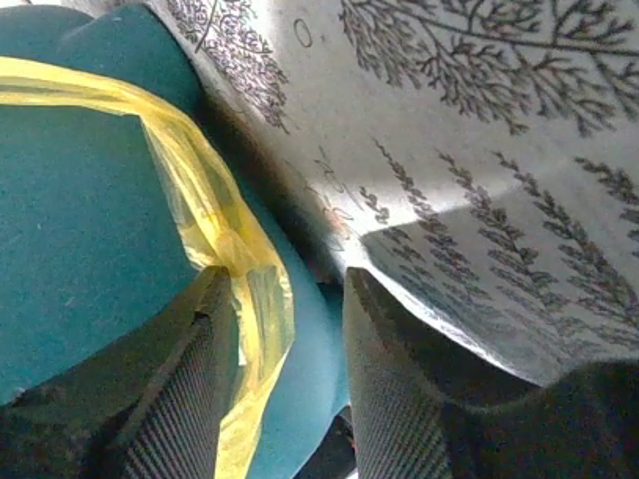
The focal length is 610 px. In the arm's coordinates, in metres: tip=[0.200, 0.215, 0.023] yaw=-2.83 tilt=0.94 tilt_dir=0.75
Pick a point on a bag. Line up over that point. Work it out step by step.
Bag: pixel (222, 233)
Spot straight below the gripper: (340, 228)
Offset right in the picture ~ -0.019 m
Offset up in the picture ~ -0.002 m
Picture right, in the arm's axes = (cos(yaw), sin(yaw)) = (cos(-2.83), sin(-2.83)) = (-0.952, -0.307)
Picture up, in the arm's axes = (-sin(yaw), cos(yaw)) = (0.307, -0.952)
Move = offset right * picture right + offset up * picture up = -0.019 * (-0.952, -0.307) + (-0.002) * (0.307, -0.952) = (0.017, 0.008) m
Target = tip + move = (0.200, 0.215) + (0.017, 0.008) = (0.217, 0.223) m
Distance to move = sqrt(0.017**2 + 0.008**2) = 0.019 m
Lined up already (within 0.02 m)? 0.019 < 0.02, so yes
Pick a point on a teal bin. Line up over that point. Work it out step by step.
Teal bin: pixel (65, 241)
Spot straight below the gripper: (340, 228)
Offset right in the picture ~ -0.034 m
Offset up in the picture ~ 0.014 m (measured in the arm's xy plane; from this camera angle, the point appears below the landing spot)
Picture right, in the arm's axes = (cos(yaw), sin(yaw)) = (cos(-2.83), sin(-2.83)) = (-0.952, -0.307)
Picture up, in the arm's axes = (-sin(yaw), cos(yaw)) = (0.307, -0.952)
Move = offset right * picture right + offset up * picture up = -0.034 * (-0.952, -0.307) + 0.014 * (0.307, -0.952) = (0.037, -0.003) m
Target = tip + move = (0.200, 0.215) + (0.037, -0.003) = (0.237, 0.212) m
Distance to move = sqrt(0.037**2 + (-0.003)**2) = 0.037 m
Lined up already (within 0.02 m)? 0.037 >= 0.02, so no
